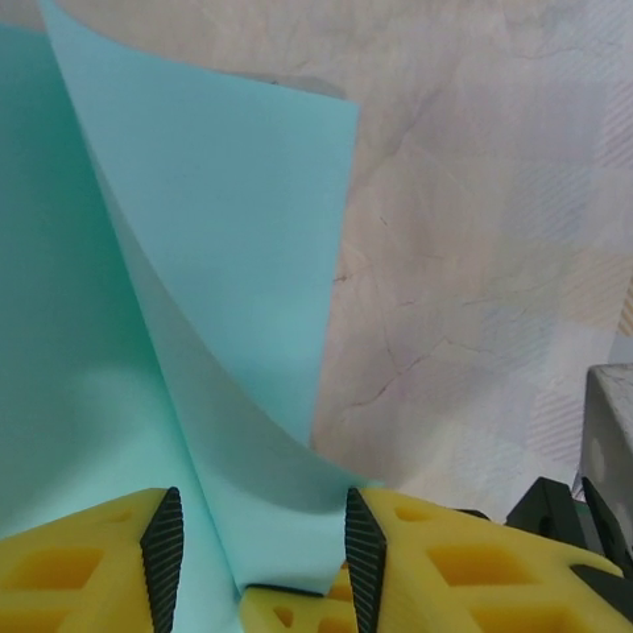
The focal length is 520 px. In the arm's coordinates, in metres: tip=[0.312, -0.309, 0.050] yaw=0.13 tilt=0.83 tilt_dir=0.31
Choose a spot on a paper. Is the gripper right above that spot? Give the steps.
Paper: pixel (57, 422)
Spot straight below the gripper: (155, 448)
Gap right in the image ≈ -0.020 m
Gap up in the image ≈ 0.015 m
Image right, in the arm's axes = (cos(yaw), sin(yaw)) = (cos(0.13), sin(0.13)) = (0.992, 0.130)
Image up, in the arm's axes = (-sin(yaw), cos(yaw)) = (-0.130, 0.992)
Move = gap right × image right + gap up × image up = -0.020 × (0.992, 0.130) + 0.015 × (-0.130, 0.992) = (-0.022, 0.012) m
Goal = tip + move = (0.312, -0.309) + (-0.022, 0.012) = (0.290, -0.297) m
Length of the move = √((-0.022)² + 0.012²) = 0.025 m
Lined up (within 0.02 m)? 0.025 ≥ 0.02, so no
